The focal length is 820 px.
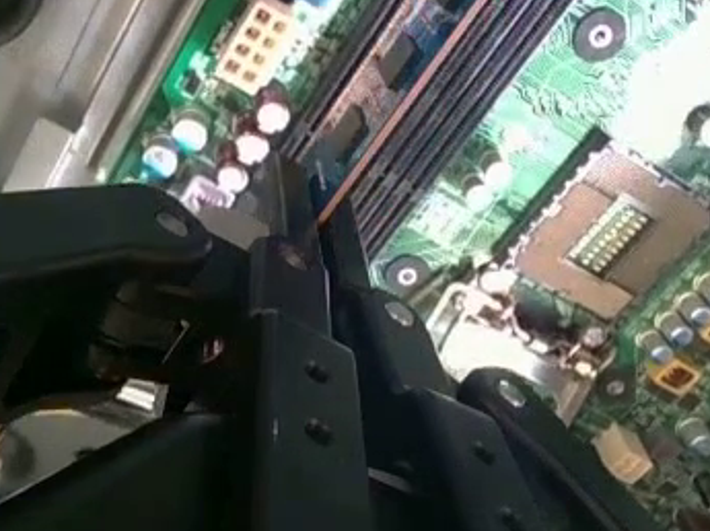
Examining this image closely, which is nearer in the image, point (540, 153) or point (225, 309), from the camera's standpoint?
point (225, 309)

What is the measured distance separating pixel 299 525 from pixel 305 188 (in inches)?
3.47

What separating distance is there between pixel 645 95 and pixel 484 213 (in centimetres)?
4.6

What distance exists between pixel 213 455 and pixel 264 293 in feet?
0.102

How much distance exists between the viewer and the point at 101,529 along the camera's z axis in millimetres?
68

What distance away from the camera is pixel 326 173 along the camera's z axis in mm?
154

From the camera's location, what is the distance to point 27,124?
20.1 centimetres

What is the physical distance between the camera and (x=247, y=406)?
86mm

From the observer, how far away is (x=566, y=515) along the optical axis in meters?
0.104

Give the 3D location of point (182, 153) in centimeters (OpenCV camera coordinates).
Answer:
(-4.1, -2.6, 18.9)

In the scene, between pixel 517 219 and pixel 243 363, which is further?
pixel 517 219

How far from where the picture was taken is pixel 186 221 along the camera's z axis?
11.5 centimetres

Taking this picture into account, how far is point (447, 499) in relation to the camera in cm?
8.6

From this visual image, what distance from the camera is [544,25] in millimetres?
181

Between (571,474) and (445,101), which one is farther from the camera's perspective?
(445,101)

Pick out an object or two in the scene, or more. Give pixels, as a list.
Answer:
- ram [466, 11]

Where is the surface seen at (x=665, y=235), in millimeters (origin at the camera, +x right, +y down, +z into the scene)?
(79, -8, 218)
